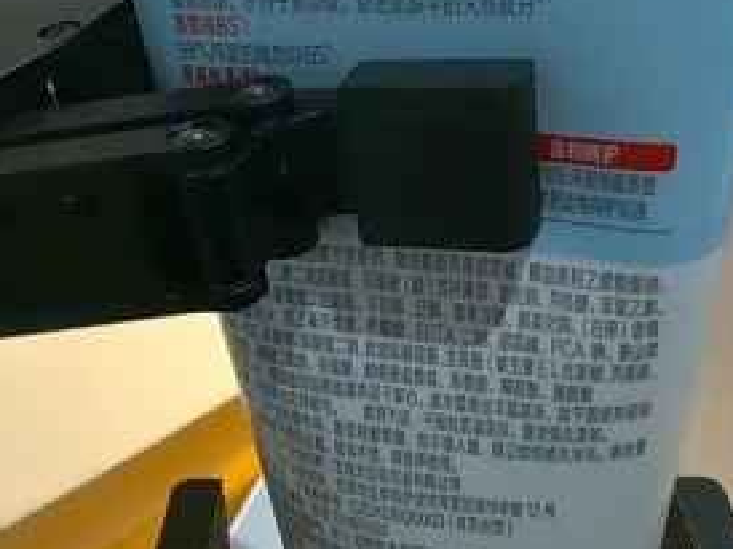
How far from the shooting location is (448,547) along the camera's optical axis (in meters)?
0.133

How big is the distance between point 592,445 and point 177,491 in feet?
0.240

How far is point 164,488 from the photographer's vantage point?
346 mm

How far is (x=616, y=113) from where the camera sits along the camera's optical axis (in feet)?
0.331

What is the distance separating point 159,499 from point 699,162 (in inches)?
10.94

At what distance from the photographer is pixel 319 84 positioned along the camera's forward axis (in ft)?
0.352

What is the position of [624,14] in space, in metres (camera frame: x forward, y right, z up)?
(0.096, 0.024, 0.024)

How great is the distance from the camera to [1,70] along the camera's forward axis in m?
0.108

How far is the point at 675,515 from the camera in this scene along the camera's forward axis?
0.160m

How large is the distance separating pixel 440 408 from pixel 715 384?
1.156 ft

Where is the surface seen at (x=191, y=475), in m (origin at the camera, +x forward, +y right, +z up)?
(0.352, -0.059, -0.067)

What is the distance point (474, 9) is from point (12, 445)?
1.133 ft

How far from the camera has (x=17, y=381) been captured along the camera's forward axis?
43.3 cm

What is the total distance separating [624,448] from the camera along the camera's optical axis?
0.122 meters

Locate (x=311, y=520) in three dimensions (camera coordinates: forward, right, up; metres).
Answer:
(0.154, -0.008, -0.036)

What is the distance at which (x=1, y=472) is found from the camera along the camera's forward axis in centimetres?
38.6

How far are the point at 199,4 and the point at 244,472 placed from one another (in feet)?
0.864
